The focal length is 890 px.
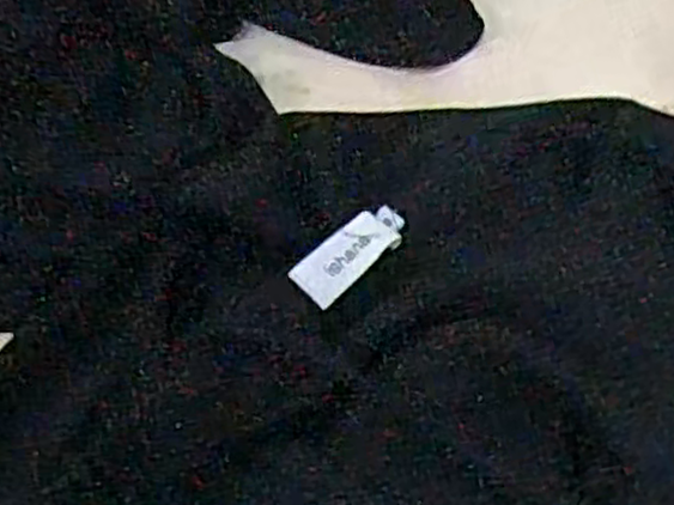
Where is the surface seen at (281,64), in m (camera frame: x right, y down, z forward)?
(-0.029, -0.100, 0.474)

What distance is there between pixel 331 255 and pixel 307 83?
0.507ft

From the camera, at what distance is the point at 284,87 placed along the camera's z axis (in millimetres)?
463

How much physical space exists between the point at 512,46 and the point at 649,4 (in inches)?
3.38

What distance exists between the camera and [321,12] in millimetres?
490

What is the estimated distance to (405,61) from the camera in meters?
0.48

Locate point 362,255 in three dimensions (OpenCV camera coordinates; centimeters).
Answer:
(1.0, 0.1, 34.4)

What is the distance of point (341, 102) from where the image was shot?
0.46m

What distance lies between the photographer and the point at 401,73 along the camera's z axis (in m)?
0.47

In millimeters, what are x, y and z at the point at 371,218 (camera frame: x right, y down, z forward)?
(14, -14, 354)

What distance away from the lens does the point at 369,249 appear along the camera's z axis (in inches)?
13.62

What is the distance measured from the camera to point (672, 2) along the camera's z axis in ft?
1.62

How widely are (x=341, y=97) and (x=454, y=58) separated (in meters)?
0.07

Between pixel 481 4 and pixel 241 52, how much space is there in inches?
5.53

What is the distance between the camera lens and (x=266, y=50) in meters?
0.48

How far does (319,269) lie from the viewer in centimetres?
33.7

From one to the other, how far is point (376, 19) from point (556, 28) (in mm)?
99

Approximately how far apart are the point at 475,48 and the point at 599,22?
70 mm
